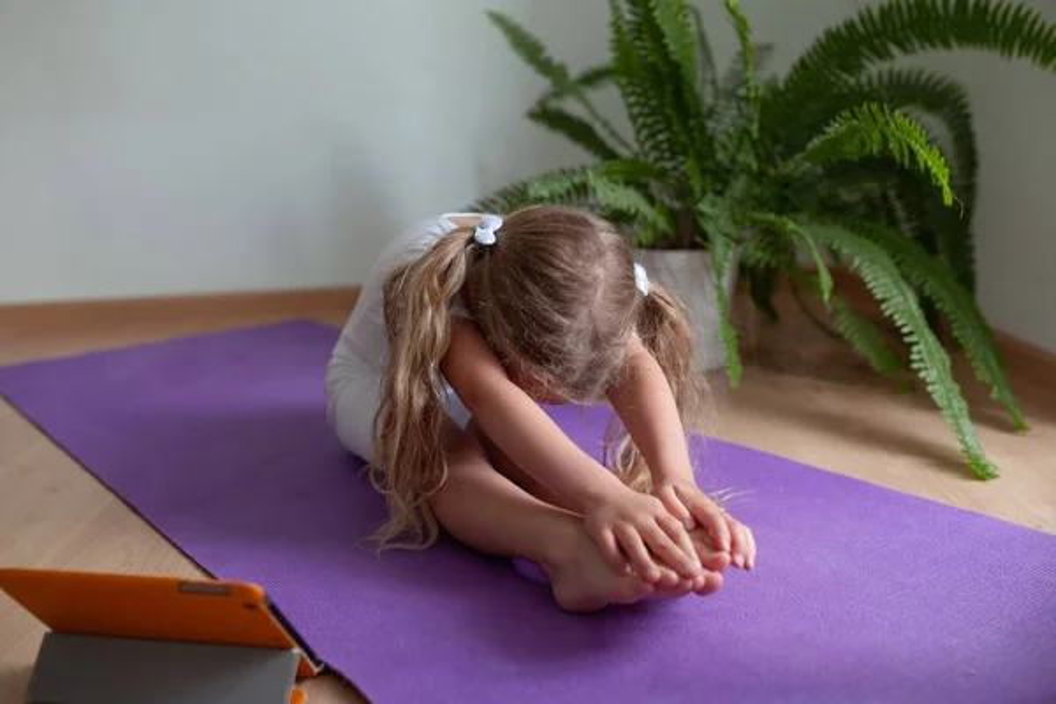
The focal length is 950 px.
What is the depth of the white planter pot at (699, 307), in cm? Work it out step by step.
Edge pixels: (654, 249), (721, 368)
True size ≈ 24.1 cm
Size in the image = √((721 - 654)² + (368 - 249)²) = 137 px
Depth = focal length · true size / size in the image = 950 · 24.1 / 137 = 167.1 cm
